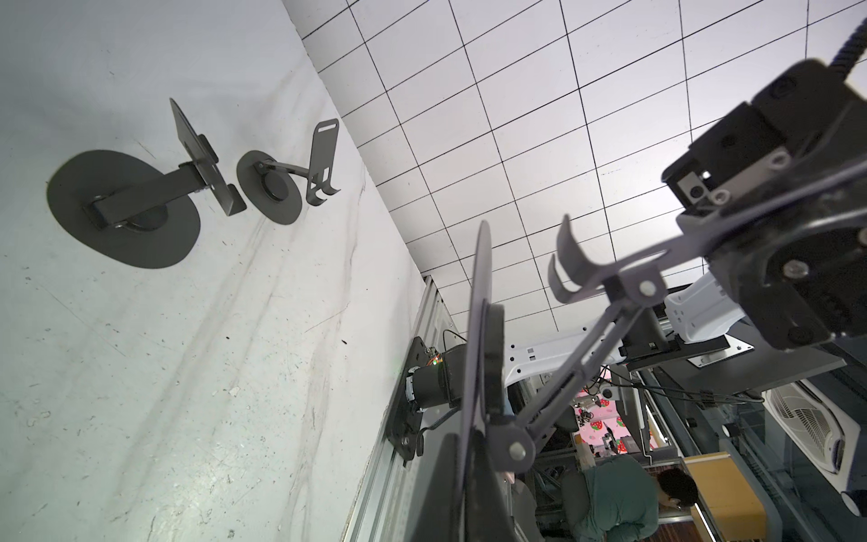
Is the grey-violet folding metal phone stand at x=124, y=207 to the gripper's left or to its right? left
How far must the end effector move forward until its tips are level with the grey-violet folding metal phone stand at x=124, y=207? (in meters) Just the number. 0.144
